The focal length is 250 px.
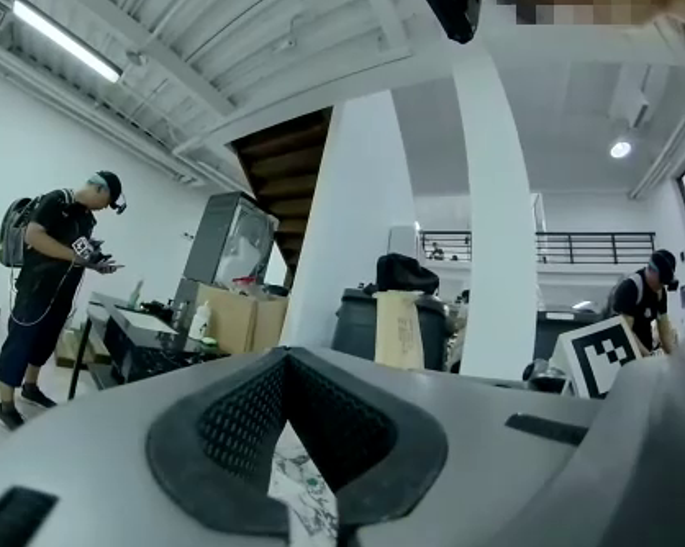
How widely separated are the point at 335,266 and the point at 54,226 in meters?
1.63

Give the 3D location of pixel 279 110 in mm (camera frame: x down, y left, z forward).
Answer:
(-1347, 476, 1729)

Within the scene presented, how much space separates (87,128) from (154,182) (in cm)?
114.7

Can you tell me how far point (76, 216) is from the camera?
2.691 feet

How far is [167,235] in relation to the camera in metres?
2.89

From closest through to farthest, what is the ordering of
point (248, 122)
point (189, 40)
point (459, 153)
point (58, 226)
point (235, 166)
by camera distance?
1. point (58, 226)
2. point (189, 40)
3. point (248, 122)
4. point (235, 166)
5. point (459, 153)

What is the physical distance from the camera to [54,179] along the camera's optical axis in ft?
4.69

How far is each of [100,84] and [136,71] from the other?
0.71m

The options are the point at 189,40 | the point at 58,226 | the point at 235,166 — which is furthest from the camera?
the point at 235,166

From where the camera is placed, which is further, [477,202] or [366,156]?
[366,156]

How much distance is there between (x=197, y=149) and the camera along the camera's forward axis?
96.66 inches

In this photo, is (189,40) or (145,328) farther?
(189,40)

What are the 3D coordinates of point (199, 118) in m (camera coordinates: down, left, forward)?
(-1.720, 1.548, 2.110)

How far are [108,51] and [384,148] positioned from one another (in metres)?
2.99

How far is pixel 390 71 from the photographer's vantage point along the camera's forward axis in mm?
1304

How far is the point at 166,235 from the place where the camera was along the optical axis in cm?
286.4

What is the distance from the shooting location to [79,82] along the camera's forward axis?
50.77 inches

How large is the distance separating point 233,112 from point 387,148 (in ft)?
5.51

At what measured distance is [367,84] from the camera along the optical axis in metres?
1.42

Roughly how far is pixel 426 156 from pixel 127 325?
6.39 metres

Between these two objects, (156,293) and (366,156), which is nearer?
(366,156)

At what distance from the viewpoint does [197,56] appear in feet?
4.38

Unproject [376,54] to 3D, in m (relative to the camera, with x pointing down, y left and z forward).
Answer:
(-1.334, -0.283, 1.217)
